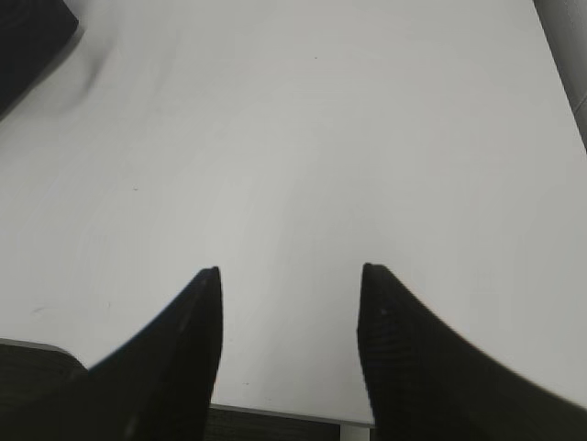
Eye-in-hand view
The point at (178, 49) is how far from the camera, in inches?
About 20.4 inches.
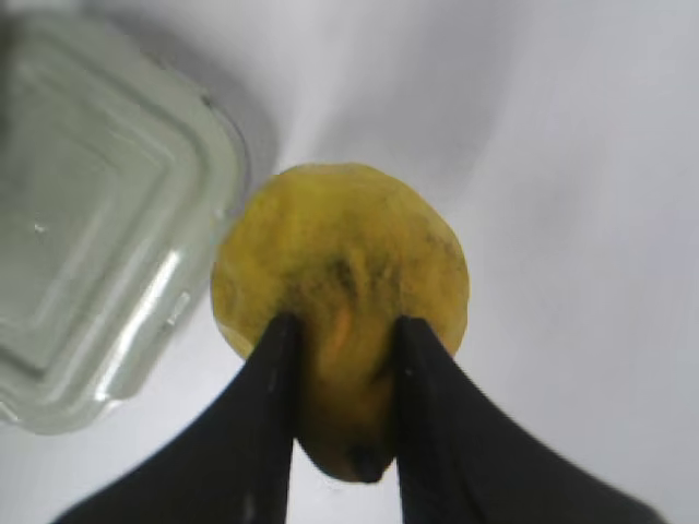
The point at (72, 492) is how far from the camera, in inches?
About 10.5 inches.
